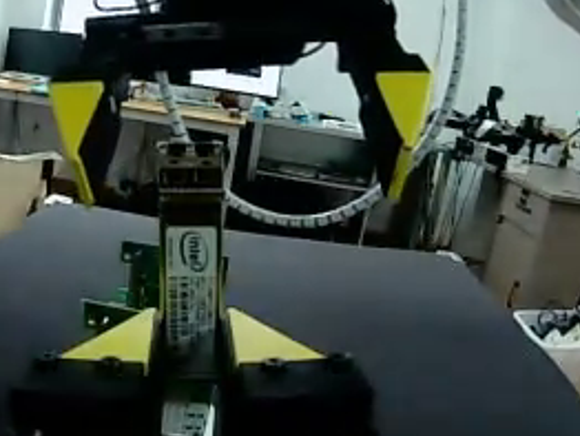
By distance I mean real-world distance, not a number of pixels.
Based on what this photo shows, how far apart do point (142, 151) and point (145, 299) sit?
287.2cm

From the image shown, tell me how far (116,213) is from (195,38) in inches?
22.32

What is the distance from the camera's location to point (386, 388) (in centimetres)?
41.5

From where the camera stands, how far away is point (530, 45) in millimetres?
2879

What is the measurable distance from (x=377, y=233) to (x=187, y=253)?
313.0 cm

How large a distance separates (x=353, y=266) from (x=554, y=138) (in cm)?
186.6

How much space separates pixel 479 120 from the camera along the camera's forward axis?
7.221 feet

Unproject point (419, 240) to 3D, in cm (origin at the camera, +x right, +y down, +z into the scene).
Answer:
(82.2, 15.7, 287.8)

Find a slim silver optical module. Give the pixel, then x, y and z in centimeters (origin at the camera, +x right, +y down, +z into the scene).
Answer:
(187, 253), at (-2.3, 0.8, 10.3)

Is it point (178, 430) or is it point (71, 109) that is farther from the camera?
point (178, 430)

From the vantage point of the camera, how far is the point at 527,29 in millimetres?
2852

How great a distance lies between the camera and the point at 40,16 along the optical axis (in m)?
2.770

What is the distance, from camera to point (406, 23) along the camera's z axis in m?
2.894

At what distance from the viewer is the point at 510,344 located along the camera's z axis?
20.34 inches

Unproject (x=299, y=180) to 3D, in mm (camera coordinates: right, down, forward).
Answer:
(59, -217, 2721)

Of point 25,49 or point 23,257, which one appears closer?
point 23,257

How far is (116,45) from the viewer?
0.187 metres

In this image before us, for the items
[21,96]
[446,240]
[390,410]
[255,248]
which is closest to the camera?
[390,410]
